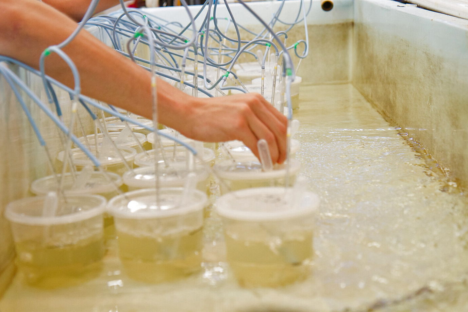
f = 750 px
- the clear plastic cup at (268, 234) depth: 783 mm
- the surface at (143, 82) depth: 868 mm
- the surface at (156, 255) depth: 810 mm
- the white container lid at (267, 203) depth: 815 mm
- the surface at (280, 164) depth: 905 mm
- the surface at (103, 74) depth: 858 mm
